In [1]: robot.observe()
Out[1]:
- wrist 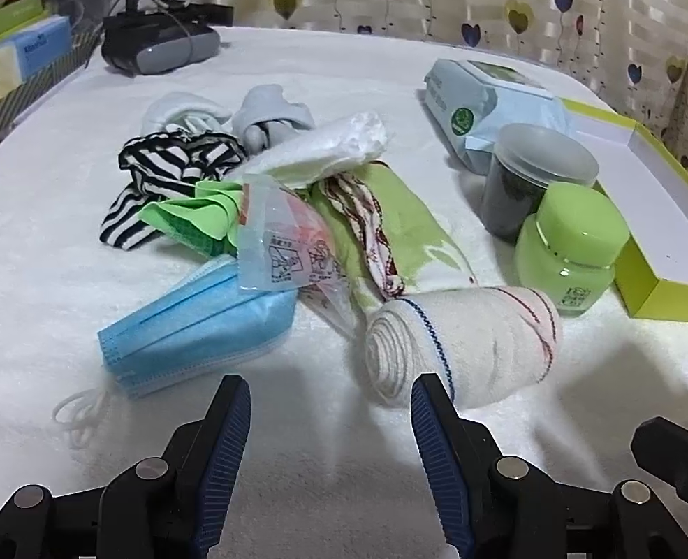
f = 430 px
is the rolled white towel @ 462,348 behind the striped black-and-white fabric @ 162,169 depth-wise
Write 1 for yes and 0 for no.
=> 0
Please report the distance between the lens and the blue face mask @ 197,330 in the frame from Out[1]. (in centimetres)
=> Around 16.0 cm.
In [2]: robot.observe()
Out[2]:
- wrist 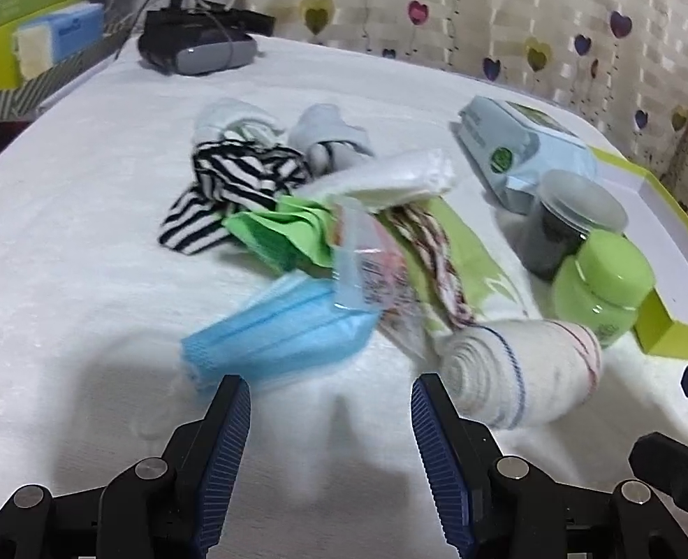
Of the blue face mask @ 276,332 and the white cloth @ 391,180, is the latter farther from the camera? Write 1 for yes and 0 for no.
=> 1
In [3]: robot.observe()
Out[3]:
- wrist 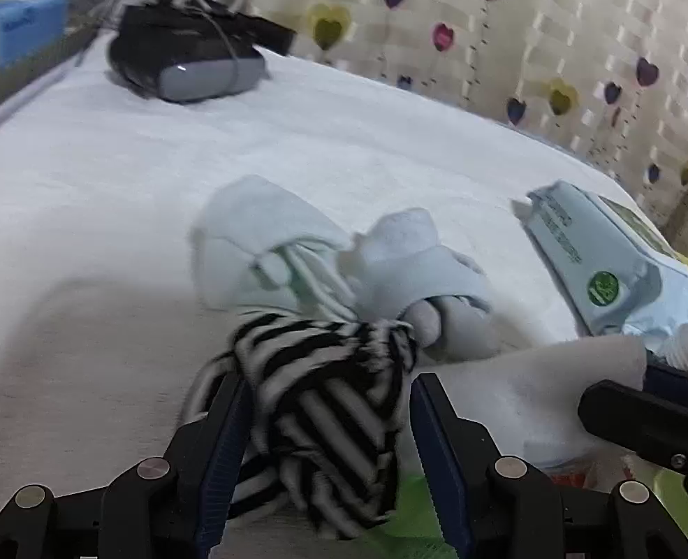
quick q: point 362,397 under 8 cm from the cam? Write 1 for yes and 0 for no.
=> 0
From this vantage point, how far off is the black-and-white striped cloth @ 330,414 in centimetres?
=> 11.1 cm or so.
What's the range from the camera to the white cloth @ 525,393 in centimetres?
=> Approximately 13.1 cm.
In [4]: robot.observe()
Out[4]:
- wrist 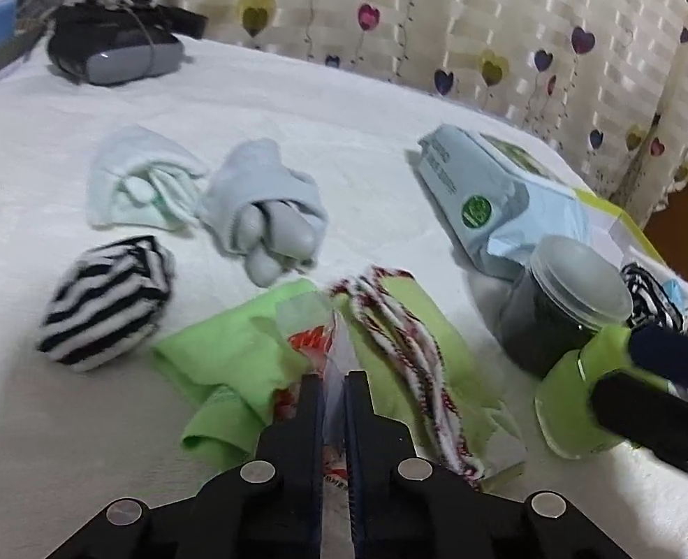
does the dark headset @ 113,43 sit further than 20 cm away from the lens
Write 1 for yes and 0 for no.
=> 1
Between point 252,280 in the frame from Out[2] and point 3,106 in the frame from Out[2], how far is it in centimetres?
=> approx 38.8 cm
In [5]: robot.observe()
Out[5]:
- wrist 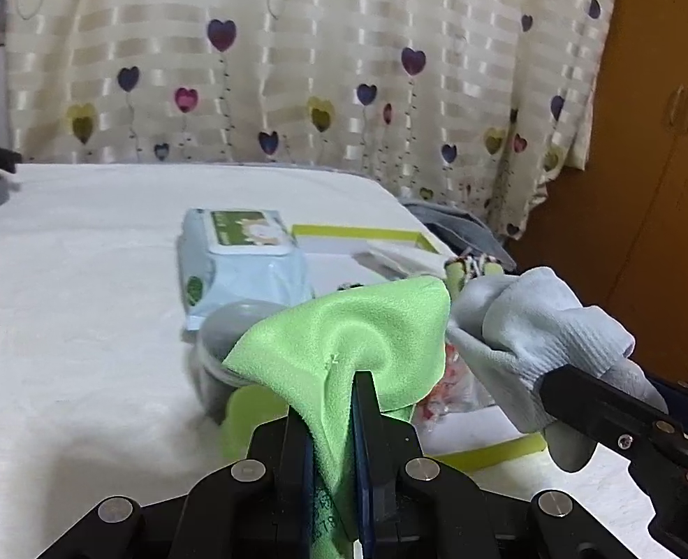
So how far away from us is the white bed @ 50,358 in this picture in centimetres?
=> The depth is 26.1 cm.
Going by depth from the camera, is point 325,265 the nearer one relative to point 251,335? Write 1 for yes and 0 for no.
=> 0
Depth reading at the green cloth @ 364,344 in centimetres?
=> Looks like 13.0 cm.
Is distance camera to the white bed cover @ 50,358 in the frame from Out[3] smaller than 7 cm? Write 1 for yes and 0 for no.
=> 0
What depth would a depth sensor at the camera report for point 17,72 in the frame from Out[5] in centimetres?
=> Estimated at 47.2 cm.
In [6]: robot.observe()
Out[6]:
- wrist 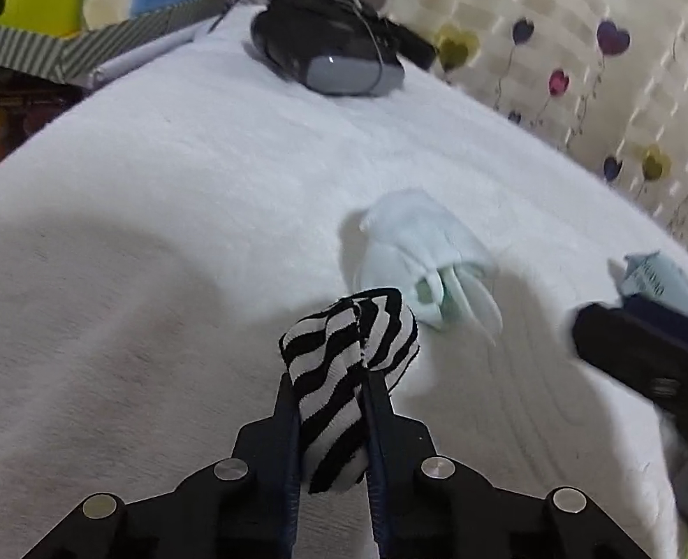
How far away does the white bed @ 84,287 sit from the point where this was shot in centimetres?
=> Estimated at 14.6 cm.
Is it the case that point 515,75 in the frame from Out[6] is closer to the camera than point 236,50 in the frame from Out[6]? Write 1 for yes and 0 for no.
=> 0
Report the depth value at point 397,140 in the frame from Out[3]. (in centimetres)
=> Around 38.4 cm.
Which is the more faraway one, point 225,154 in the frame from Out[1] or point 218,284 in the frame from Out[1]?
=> Point 225,154 in the frame from Out[1] is the farther one.
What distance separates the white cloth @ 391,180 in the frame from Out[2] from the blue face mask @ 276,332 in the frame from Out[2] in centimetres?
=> Roughly 10.0 cm.
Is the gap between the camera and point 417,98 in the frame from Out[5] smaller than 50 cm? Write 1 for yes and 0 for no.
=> 0
